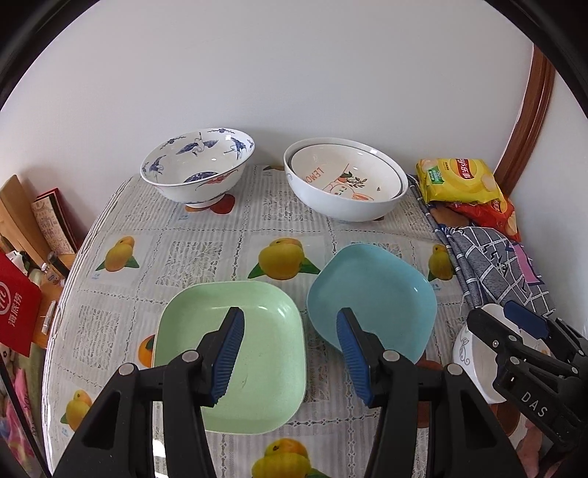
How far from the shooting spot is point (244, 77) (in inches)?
11.58

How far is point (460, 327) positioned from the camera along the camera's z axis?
0.23 metres

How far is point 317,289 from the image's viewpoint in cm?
24.1

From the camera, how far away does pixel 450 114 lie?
328mm

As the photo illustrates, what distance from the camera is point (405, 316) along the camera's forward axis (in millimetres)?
238

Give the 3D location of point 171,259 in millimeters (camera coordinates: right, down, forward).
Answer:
(-159, 4, 273)

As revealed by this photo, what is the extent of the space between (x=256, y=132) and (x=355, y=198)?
0.22m

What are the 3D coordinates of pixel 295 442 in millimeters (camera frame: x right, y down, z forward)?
(5, 175, 159)

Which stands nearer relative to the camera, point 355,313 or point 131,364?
point 131,364

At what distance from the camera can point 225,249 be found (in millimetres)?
287

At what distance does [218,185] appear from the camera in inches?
10.99

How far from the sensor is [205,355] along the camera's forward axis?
0.08 meters

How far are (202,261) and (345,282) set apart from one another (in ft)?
0.59

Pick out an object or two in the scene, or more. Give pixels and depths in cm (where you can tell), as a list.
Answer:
- white bowl (474, 353)
- red bag (15, 305)
- green square plate (257, 353): 20.4 cm
- blue-patterned bowl (199, 165): 36.5 cm
- blue square plate (371, 294): 25.7 cm

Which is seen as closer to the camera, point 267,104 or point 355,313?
point 355,313

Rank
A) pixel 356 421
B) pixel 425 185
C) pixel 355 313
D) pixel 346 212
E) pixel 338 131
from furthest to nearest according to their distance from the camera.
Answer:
pixel 338 131
pixel 425 185
pixel 346 212
pixel 355 313
pixel 356 421

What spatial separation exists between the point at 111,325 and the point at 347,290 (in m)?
0.30

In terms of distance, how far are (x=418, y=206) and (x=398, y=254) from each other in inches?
6.26
